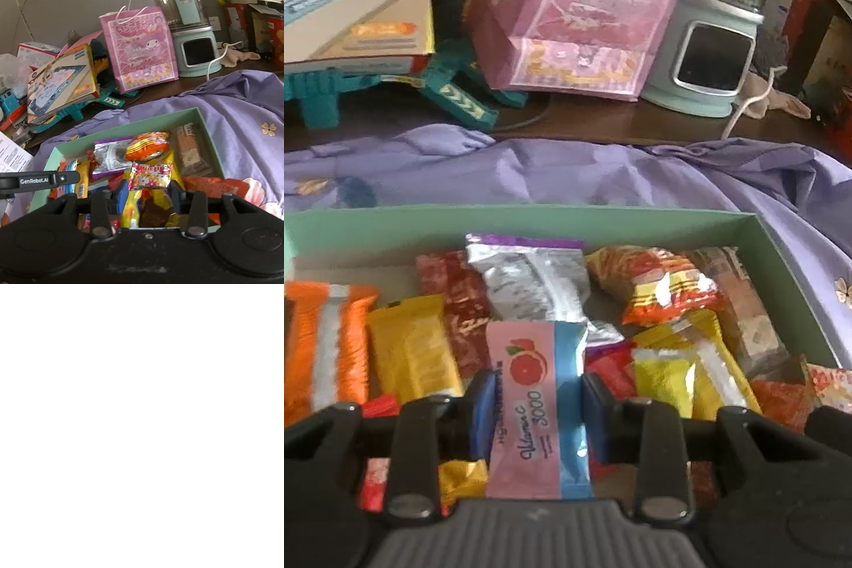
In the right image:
Measured point to point, the mint-green box located at (509,221) and pixel (835,422) are 23.4 centimetres apart.
From pixel (437,277) to pixel (686,81) it is 43.0 centimetres.
Pixel (507,177) lies at roughly 37.8 centimetres from the camera.
Of pixel (503,333) and the mint-green box located at (509,221), the more distant from the viewpoint is the mint-green box located at (509,221).
The direct distance between pixel (751,81) and pixel (331,263) works out to 67.1 centimetres.
Pixel (437,277) is at a depth of 28.2 centimetres.
Of pixel (686,81) and pixel (835,422), nearest the camera position is pixel (835,422).
Measured point to point, pixel (507,177) and pixel (503,333) are 25.8 centimetres apart.
